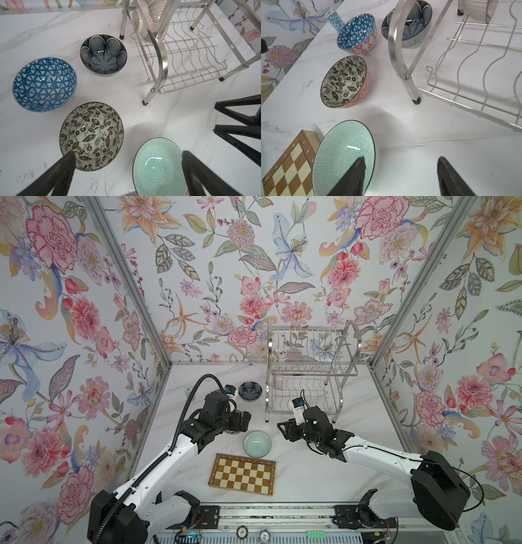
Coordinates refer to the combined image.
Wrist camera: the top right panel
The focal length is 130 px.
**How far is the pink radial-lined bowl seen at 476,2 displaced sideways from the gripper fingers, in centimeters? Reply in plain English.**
Probably 10.5 cm right.

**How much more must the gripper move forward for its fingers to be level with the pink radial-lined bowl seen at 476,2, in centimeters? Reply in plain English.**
That'd be 13.6 cm.

